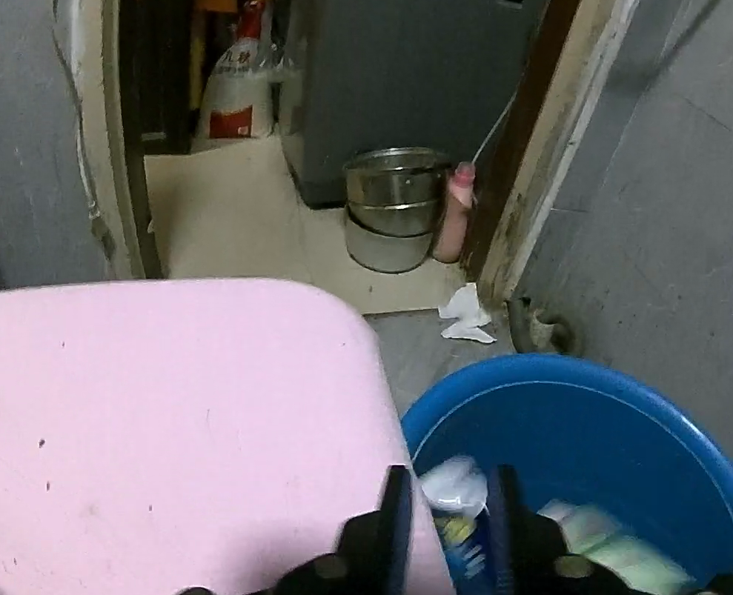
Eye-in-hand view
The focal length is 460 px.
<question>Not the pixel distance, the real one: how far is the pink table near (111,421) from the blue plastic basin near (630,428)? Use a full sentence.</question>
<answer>The 3D distance between the pink table near (111,421) and the blue plastic basin near (630,428) comes to 32.3 cm.</answer>
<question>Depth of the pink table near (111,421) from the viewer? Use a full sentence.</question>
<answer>In camera coordinates, the pink table near (111,421) has a depth of 14.5 cm.</answer>
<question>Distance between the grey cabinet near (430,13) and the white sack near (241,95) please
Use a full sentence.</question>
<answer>The straight-line distance between the grey cabinet near (430,13) and the white sack near (241,95) is 72.7 cm.</answer>
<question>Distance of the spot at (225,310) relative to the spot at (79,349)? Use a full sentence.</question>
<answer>The distance from the spot at (79,349) to the spot at (225,310) is 6.9 cm.</answer>
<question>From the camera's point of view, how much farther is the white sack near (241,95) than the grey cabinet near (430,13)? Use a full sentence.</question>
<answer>The additional distance from the camera to the white sack near (241,95), beyond the grey cabinet near (430,13), is 50.2 cm.</answer>
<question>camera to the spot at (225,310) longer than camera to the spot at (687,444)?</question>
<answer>No</answer>
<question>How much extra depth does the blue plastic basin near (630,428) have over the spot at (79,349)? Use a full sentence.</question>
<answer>Behind the spot at (79,349), at a greater camera distance, sits the blue plastic basin near (630,428), by 11.5 cm.</answer>
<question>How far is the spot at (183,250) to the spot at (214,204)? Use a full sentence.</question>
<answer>A string stretched from the spot at (183,250) to the spot at (214,204) would measure 19.2 cm.</answer>
